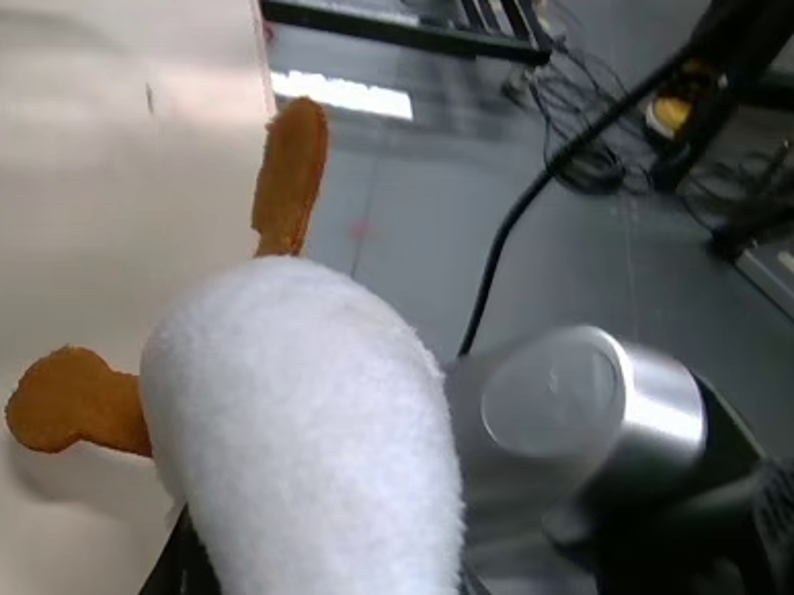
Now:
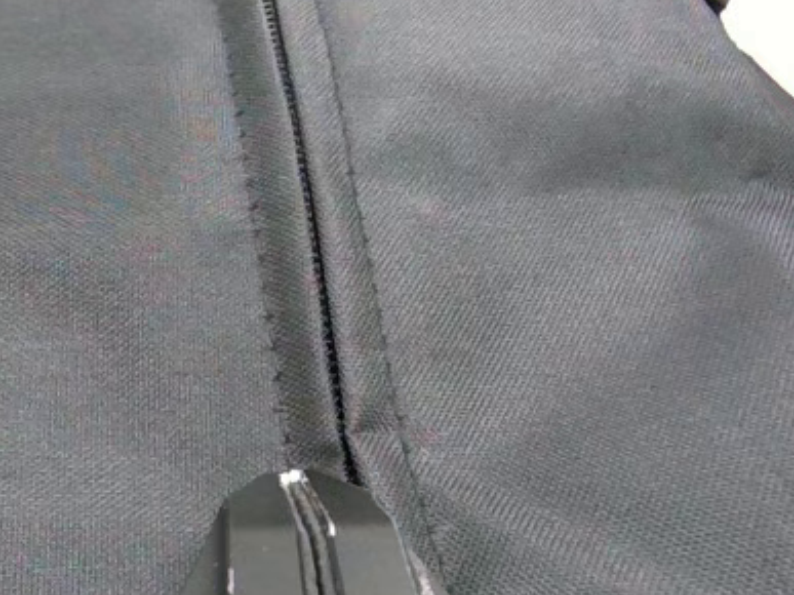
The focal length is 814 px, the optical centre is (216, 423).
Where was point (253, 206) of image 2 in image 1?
out of view
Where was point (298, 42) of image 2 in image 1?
out of view
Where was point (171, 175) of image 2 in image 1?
out of view
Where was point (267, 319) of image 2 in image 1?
out of view
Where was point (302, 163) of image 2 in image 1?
out of view
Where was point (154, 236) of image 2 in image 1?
out of view
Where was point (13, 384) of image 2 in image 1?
out of view
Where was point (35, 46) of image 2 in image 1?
out of view
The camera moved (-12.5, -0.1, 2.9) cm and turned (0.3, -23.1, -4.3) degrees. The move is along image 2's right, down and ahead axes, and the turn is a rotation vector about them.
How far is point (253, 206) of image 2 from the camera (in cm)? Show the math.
Same point in image 1: out of view, so can't triangulate
Estimated depth: about 12.3 cm
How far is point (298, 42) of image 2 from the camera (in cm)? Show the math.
Same point in image 1: out of view, so can't triangulate
Estimated depth: about 13.6 cm
